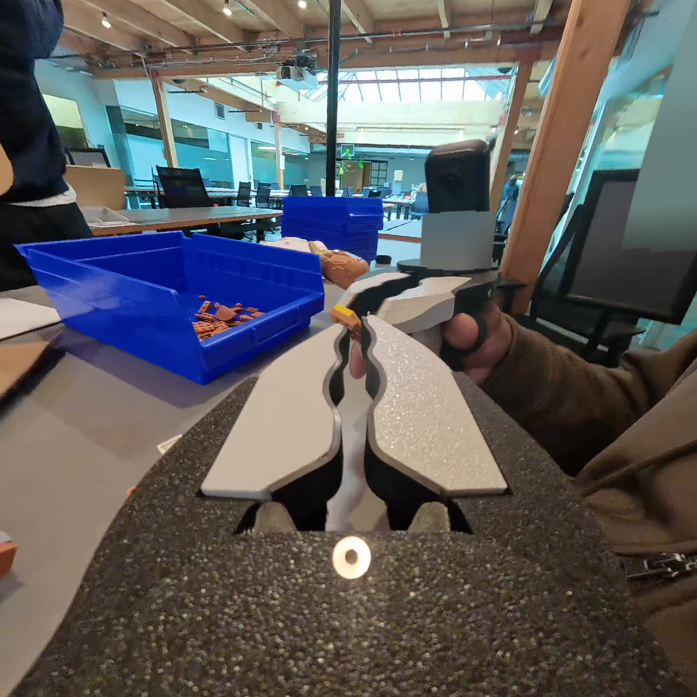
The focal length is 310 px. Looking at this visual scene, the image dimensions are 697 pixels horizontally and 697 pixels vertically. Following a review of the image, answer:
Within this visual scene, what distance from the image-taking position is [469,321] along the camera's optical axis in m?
0.194

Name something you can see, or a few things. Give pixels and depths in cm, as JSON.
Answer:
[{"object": "blue bin", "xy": [153, 297], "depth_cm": 27.3}, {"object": "grey table", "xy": [85, 409], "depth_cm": 27.5}]

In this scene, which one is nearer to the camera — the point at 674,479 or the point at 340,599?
the point at 340,599

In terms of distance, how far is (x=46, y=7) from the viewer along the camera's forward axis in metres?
0.573

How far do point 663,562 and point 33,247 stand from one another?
60.7 centimetres

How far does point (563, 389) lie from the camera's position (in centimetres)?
27.6

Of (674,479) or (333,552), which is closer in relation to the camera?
(333,552)

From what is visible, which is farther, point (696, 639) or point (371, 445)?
point (696, 639)

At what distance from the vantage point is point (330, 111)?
1.414 metres

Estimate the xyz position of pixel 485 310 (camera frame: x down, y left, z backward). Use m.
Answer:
(-0.029, -0.103, -0.230)

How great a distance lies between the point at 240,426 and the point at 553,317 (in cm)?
180.8

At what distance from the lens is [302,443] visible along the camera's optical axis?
0.242 ft

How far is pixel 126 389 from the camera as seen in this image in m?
0.303

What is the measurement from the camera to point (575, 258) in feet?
2.517

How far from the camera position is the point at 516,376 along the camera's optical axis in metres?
0.271

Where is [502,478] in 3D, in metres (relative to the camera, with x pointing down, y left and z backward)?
(0.027, -0.033, -0.065)

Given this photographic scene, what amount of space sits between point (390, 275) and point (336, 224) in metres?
0.819

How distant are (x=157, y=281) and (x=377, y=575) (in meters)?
0.577
